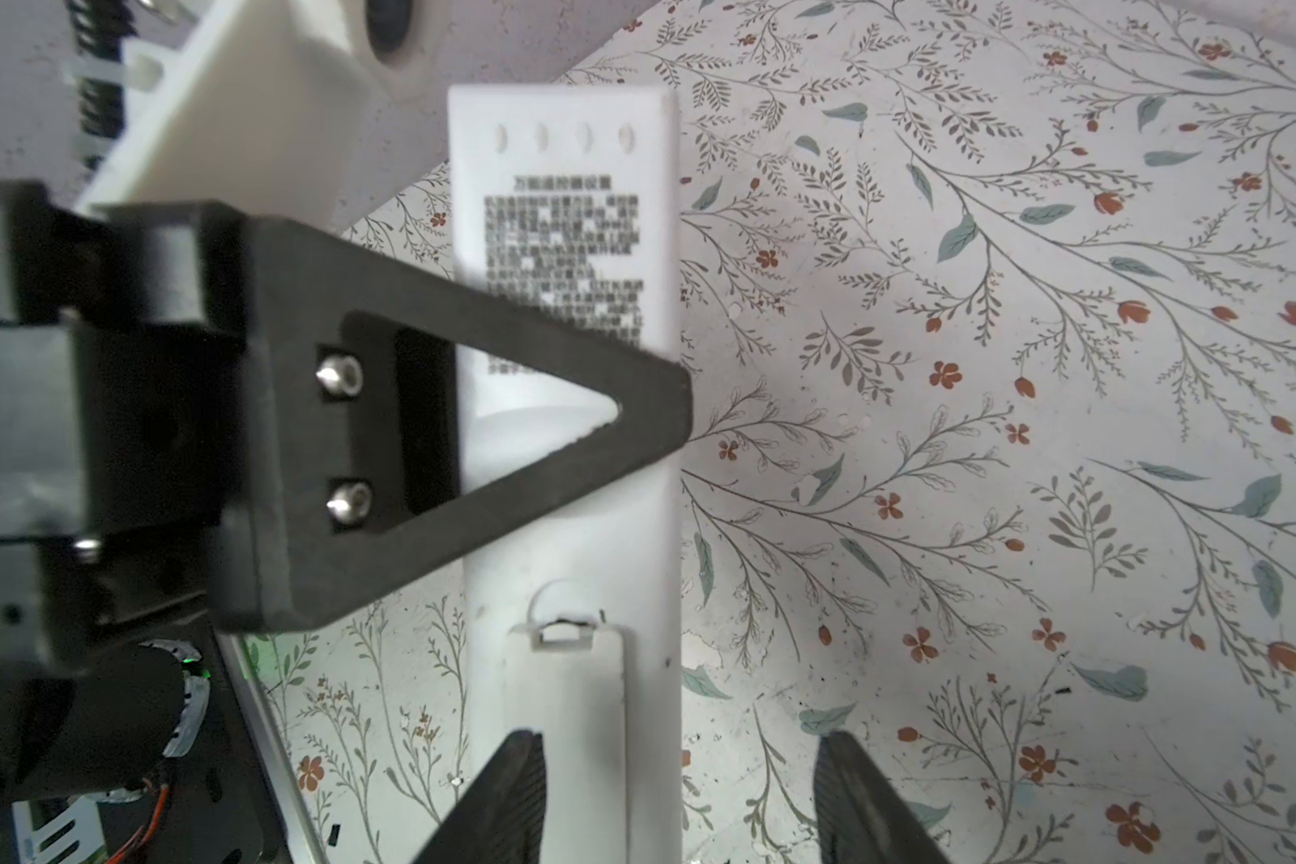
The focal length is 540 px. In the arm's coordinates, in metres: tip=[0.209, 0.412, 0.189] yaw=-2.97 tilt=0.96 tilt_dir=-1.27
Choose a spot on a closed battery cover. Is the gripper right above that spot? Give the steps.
Closed battery cover: pixel (569, 719)
Where the gripper would land: (749, 757)
Error right in the image ≈ -0.024 m
Error up in the image ≈ 0.007 m
Image right, in the arm's axes = (cos(yaw), sin(yaw)) = (cos(-2.97), sin(-2.97)) = (-0.985, -0.171)
Image up, in the arm's axes = (-sin(yaw), cos(yaw)) = (0.171, -0.985)
Move = error right × image right + error up × image up = -0.024 × (-0.985, -0.171) + 0.007 × (0.171, -0.985) = (0.025, -0.003) m
Target = tip + move = (0.209, 0.412) + (0.025, -0.003) = (0.234, 0.409) m
Length of the move = √(0.025² + (-0.003)²) = 0.025 m
Lined up (within 0.02 m)? 0.025 ≥ 0.02, so no
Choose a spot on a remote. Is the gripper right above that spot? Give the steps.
Remote: pixel (569, 519)
Where the gripper would land: (749, 757)
Error right in the image ≈ -0.021 m
Error up in the image ≈ 0.042 m
Image right, in the arm's axes = (cos(yaw), sin(yaw)) = (cos(-2.97), sin(-2.97)) = (-0.985, -0.171)
Image up, in the arm's axes = (-sin(yaw), cos(yaw)) = (0.171, -0.985)
Move = error right × image right + error up × image up = -0.021 × (-0.985, -0.171) + 0.042 × (0.171, -0.985) = (0.028, -0.038) m
Target = tip + move = (0.209, 0.412) + (0.028, -0.038) = (0.237, 0.374) m
Length of the move = √(0.028² + (-0.038)²) = 0.047 m
Lined up (within 0.02 m)? 0.047 ≥ 0.02, so no
